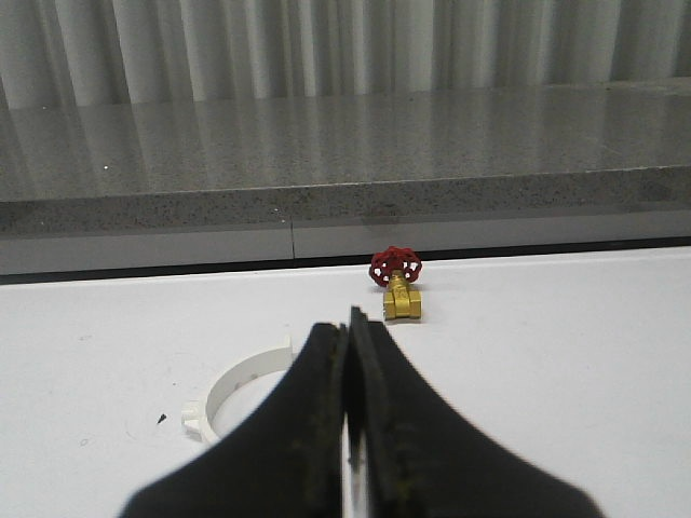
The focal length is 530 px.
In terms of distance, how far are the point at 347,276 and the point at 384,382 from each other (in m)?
0.477

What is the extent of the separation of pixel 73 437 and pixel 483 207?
0.420m

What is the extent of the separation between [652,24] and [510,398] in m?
0.988

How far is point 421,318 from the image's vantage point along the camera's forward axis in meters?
0.485

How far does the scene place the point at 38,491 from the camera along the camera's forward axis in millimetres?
328

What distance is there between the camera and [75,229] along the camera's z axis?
56.6 cm

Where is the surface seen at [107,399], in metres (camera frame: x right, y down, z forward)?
(-0.181, 0.125, 0.405)

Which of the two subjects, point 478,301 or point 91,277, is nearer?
point 478,301

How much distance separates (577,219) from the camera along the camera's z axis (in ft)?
1.923

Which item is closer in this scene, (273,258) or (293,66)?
(273,258)

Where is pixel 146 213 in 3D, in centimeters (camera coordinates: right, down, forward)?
(-21.0, -2.3, 55.9)

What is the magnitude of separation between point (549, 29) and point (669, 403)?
0.874 metres

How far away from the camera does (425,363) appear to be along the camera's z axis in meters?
0.425

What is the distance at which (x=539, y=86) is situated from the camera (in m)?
1.053

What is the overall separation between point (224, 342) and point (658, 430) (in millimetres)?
334

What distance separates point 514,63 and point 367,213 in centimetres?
70.4

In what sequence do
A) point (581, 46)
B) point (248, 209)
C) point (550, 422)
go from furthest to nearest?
point (581, 46) → point (248, 209) → point (550, 422)

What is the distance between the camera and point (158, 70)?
1092 millimetres

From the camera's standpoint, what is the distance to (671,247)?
23.06 inches

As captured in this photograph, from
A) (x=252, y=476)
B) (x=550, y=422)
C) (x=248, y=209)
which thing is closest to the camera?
(x=252, y=476)

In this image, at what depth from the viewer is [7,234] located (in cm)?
56.7

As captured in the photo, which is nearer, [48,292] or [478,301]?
[478,301]

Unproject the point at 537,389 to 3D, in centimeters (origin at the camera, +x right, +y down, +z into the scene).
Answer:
(13.9, 11.3, 39.0)
